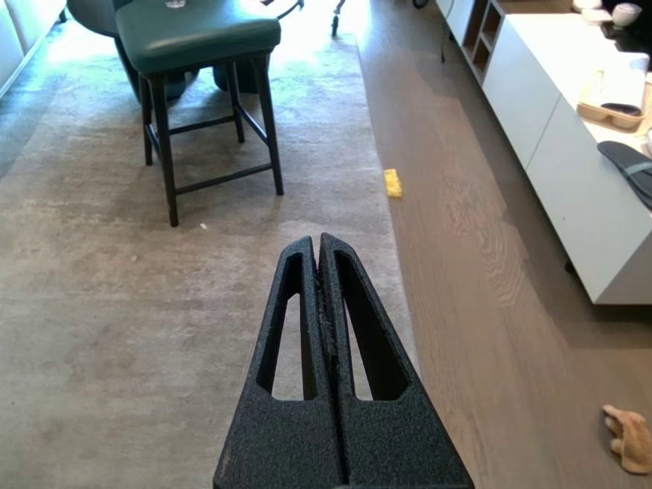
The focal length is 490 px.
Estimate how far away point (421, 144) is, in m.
1.958
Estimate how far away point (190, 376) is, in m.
1.268
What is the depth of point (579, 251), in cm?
134.8
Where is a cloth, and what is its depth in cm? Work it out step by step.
Position in the image: (629, 439)
Edge pixels: (624, 409), (638, 474)
Span in the image = √((638 - 624)² + (474 - 409)²) = 66 px
Real span ≈ 14.0 cm
Distance = focal length · real span / span in the image = 490 · 14.0 / 66 = 103.9 cm
